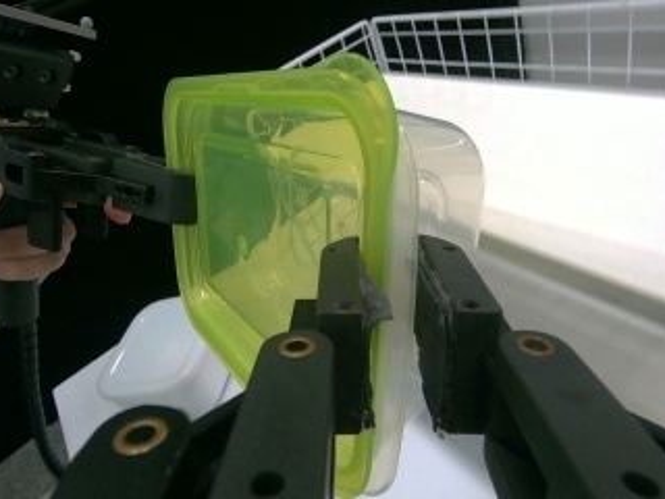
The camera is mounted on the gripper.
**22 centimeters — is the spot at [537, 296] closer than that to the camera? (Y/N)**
N

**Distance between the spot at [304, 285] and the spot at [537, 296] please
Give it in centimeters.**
29.5 centimeters

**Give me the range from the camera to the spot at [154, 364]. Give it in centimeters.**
44.4 centimeters

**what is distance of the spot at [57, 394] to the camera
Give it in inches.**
22.0 inches

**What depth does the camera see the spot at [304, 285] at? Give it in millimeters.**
192 millimeters

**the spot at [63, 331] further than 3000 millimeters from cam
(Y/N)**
N

